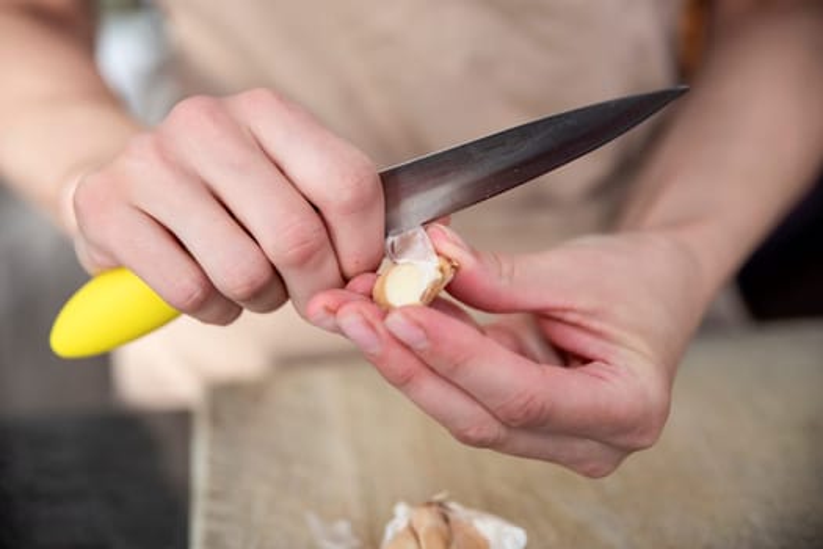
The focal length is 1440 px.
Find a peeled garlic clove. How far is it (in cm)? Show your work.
Pixel: (413, 283)
Edge pixels: (372, 295), (455, 267)
Apparent span = sqrt((455 - 372)^2 + (295 - 267)^2) = 88 px
Physical span ≈ 2.7 cm
Depth = focal length * physical span / apparent span = 1440 * 2.7 / 88 = 44.2 cm
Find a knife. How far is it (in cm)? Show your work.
Pixel: (403, 195)
Edge pixels: (50, 336), (685, 87)
Apparent span = sqrt((685 - 50)^2 + (336 - 87)^2) = 682 px
Physical span ≈ 21.8 cm
Depth = focal length * physical span / apparent span = 1440 * 21.8 / 682 = 46.0 cm
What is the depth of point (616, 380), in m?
0.466
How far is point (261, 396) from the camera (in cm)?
60.0
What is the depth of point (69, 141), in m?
0.578
